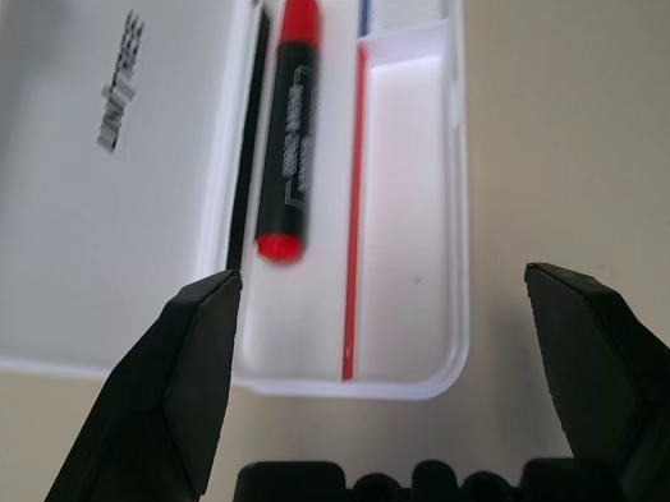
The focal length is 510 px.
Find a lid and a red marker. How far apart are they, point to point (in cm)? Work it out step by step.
Lid: at (104, 95), depth ~ 16.6 cm
Red marker: at (288, 156), depth ~ 19.4 cm
Gap across the image ~ 6.0 cm
Depth gap = 19.4 - 16.6 = 2.8 cm
Distance = sqrt(gap across the image**2 + depth gap**2) = sqrt(6.0**2 + 2.8**2) = 6.6 cm
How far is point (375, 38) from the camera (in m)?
0.20
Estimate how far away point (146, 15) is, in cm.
18.5
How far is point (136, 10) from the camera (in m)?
0.18
